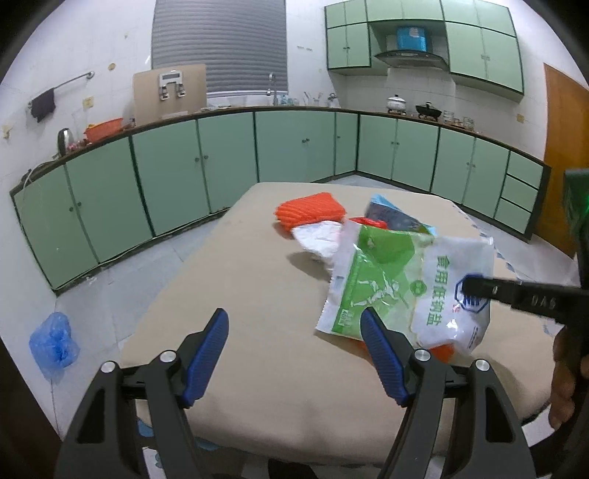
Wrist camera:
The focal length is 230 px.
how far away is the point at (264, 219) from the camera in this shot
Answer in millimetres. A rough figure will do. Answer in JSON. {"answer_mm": 411}
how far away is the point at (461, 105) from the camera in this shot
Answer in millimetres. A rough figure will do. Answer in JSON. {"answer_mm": 1504}
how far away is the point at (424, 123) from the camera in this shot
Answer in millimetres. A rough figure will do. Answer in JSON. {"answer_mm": 1591}
